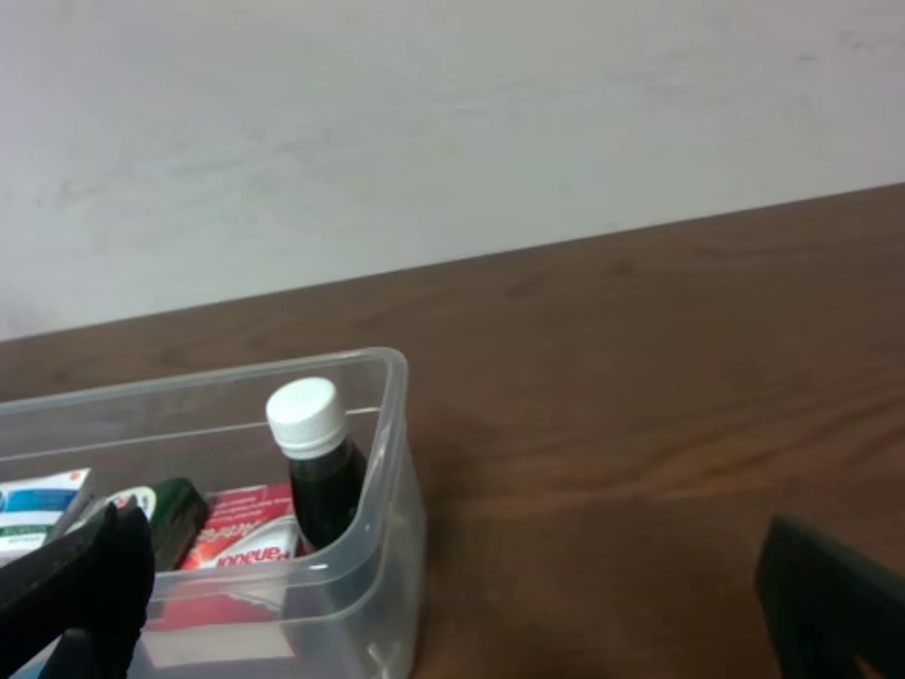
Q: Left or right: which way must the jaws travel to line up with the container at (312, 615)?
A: left
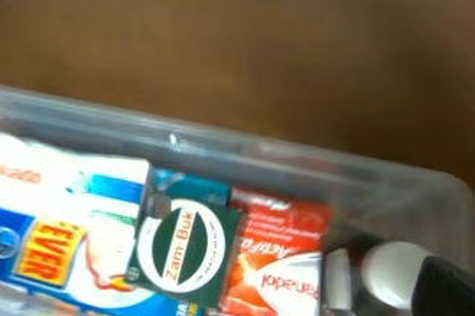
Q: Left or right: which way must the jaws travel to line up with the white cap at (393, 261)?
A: right
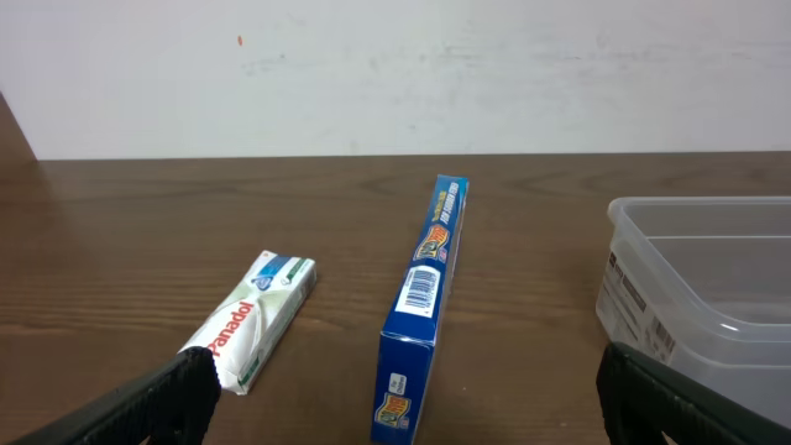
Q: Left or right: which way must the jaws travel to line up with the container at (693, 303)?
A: right
